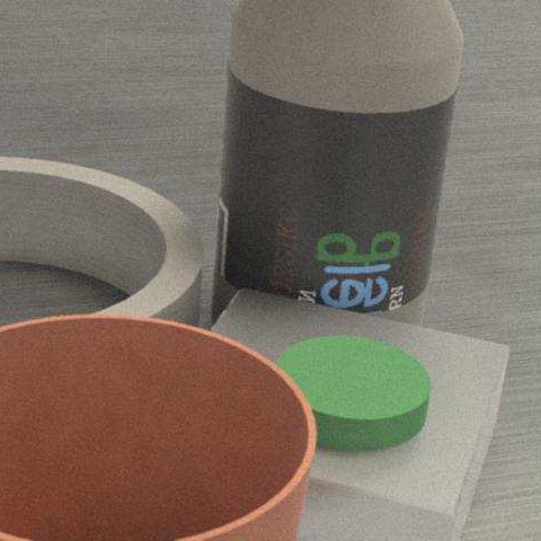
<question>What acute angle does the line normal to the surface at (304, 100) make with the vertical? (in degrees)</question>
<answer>89 deg</answer>
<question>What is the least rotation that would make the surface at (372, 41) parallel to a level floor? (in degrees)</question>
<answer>60 deg</answer>
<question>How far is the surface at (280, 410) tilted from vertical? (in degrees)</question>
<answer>4 deg</answer>
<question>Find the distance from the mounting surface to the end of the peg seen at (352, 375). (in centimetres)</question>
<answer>0.7 centimetres</answer>
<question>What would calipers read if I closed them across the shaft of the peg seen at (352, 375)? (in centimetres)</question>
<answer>2.9 centimetres</answer>
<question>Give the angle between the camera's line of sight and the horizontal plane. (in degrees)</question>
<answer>27 deg</answer>
